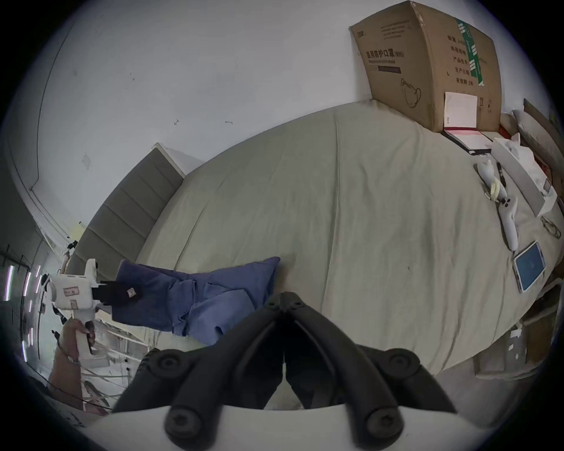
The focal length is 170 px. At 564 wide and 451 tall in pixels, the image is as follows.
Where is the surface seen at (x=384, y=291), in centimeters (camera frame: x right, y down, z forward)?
(15.4, 9.8, 20.8)

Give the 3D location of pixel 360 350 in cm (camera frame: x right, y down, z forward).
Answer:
(3.2, 5.1, 5.1)

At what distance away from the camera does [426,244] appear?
0.701ft

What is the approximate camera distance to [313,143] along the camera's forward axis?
0.572 metres

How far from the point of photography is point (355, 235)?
28.6 cm

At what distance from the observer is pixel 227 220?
0.485 m

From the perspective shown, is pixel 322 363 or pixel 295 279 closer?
pixel 322 363

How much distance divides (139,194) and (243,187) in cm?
78.7

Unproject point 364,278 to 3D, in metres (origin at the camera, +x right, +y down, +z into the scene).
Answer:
(0.130, 0.083, 0.235)

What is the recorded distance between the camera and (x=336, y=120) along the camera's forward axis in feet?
2.124

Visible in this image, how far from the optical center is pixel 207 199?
64.9 centimetres

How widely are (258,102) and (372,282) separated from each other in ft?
3.523

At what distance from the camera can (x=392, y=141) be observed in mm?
407

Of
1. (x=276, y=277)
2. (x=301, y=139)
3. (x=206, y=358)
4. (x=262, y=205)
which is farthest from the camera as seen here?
(x=301, y=139)

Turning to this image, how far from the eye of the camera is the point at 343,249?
280 millimetres

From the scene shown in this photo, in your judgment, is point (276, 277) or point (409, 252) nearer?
point (409, 252)

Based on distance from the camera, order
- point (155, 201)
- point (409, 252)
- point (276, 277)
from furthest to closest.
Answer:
point (155, 201), point (276, 277), point (409, 252)

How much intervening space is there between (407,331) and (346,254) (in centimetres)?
16.3

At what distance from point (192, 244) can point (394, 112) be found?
3.255 ft

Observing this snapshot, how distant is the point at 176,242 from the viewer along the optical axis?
21.64 inches

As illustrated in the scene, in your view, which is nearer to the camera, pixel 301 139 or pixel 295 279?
pixel 295 279

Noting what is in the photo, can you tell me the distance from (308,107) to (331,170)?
2.336 feet

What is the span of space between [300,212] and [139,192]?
1.039 metres
